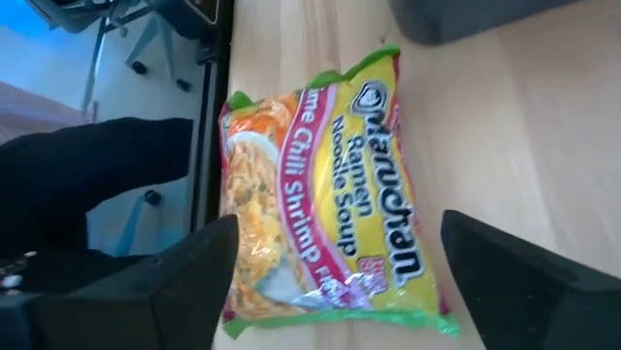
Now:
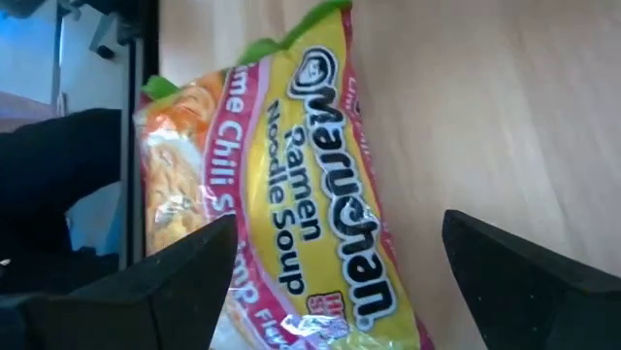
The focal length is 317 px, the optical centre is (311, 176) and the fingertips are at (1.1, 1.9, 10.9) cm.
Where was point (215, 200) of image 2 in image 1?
[287, 185]
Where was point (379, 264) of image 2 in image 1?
[412, 238]
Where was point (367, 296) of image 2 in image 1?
[402, 260]
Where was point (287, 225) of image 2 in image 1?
[346, 204]
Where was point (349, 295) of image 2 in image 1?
[390, 258]
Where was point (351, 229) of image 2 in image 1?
[393, 212]
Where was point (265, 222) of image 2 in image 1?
[328, 202]
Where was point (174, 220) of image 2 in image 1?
[251, 199]
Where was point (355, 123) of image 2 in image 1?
[398, 138]
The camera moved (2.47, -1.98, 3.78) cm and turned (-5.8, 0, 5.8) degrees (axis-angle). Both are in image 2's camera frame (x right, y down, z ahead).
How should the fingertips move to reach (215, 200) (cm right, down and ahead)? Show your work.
Match in image 1: (287, 185)
Lens distortion: small
Without the rotation = (287, 185) rotated by (5.8, 0, -5.8) degrees = (286, 155)
Disparity in x = 286 - 215 = 71 px
Pixels from centre = 286 - 311 = -25 px
Depth = (focal length × move right - pixels from centre × move ahead) / disparity = (317 × 2.47 - (-25) × 3.78) / 71 = (782.99 - (-94.5)) / 71 = 877.49 / 71 = 12.4 cm
Right of the camera = (x - centre x) × depth / focal length = (215 - 311) × 12.4 / 317 = -3.8 cm
Down from the camera = (y - centre y) × depth / focal length = (200 - 176) × 12.4 / 317 = 0.9 cm
From the fingertips = (right, down, depth) - fingertips = (-3.8, 0.9, 12.4) - (1.1, 1.9, 10.9) = (-4.9, -1.0, 1.5) cm
Is that point where the fingertips would close? no
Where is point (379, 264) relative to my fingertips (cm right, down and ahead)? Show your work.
Match in image 1: (412, 238)
Lens distortion: small
Without the rotation = (412, 238) rotated by (5.8, 0, -5.8) degrees = (415, 195)
Disparity in y = 195 - 264 = -69 px
Pixels from centre = 195 - 176 = 19 px
Depth = (focal length × move down - pixels from centre × move ahead) / disparity = (317 × (-1.98) - 19 × 3.78) / (-69) = (-627.66 - 71.82) / (-69) = -699.48 / (-69) = 10.1 cm
Right of the camera = (x - centre x) × depth / focal length = (379 - 311) × 10.1 / 317 = 2.2 cm
Down from the camera = (y - centre y) × depth / focal length = (264 - 176) × 10.1 / 317 = 2.8 cm
From the fingertips = (right, down, depth) - fingertips = (2.2, 2.8, 10.1) - (1.1, 1.9, 10.9) = (1.1, 0.9, -0.8) cm
Is that point where the fingertips would close? yes
